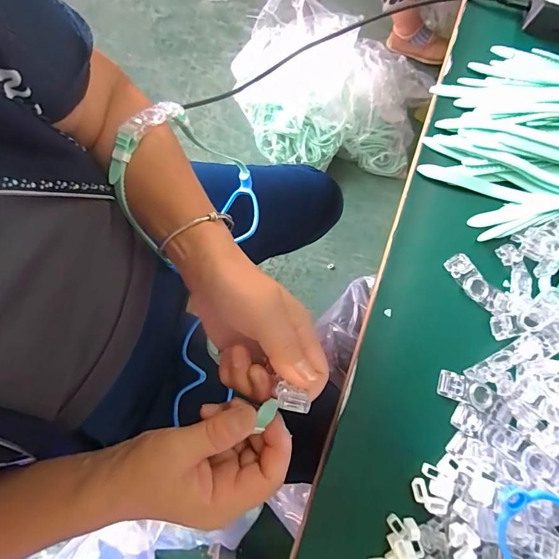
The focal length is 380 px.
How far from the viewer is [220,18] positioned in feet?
3.949

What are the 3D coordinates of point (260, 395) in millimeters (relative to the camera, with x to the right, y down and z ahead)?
(-12, 72, 247)

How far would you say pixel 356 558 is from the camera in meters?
0.293

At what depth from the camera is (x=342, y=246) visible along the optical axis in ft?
3.605

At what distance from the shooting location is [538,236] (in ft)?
1.063

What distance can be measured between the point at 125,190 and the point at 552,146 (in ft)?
1.253

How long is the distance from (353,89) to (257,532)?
46.11 inches

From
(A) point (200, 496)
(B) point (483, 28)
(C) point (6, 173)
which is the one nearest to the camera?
(C) point (6, 173)

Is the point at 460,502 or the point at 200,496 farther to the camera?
the point at 460,502

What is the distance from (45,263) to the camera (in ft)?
0.839

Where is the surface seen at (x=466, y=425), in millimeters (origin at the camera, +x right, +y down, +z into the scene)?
(144, 110, 304)

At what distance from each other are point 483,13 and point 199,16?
3.767ft

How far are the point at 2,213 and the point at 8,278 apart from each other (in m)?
0.042

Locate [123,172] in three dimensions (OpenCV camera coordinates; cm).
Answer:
(-12.5, -8.7, 29.6)

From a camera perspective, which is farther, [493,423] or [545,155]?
[545,155]

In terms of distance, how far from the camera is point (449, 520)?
285 mm

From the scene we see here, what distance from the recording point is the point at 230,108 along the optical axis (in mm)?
1121

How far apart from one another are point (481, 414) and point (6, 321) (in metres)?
0.340

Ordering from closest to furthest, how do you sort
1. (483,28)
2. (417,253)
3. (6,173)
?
(6,173)
(417,253)
(483,28)

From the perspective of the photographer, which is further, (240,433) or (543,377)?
(543,377)

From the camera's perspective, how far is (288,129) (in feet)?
3.491

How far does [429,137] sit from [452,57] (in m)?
0.099

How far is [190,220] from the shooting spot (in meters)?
0.277
